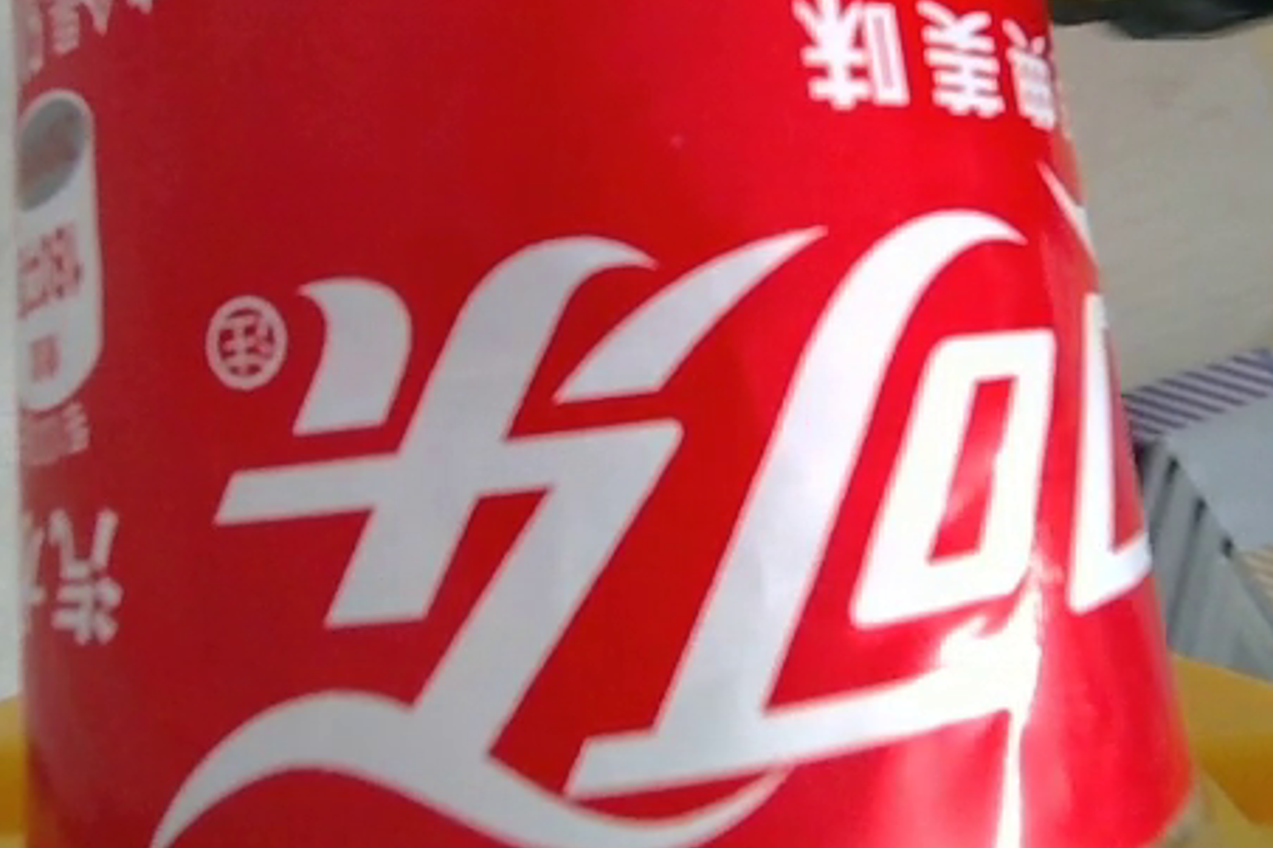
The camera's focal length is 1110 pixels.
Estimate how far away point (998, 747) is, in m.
0.05
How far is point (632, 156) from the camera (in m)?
0.05
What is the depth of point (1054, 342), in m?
0.06
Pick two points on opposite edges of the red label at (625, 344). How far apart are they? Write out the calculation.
Real size: about 6.2 cm
Edge pixels: (23, 355), (1105, 337)
Apparent size = sqrt((1105 - 23)^2 + (355 - 337)^2) = 1082 px
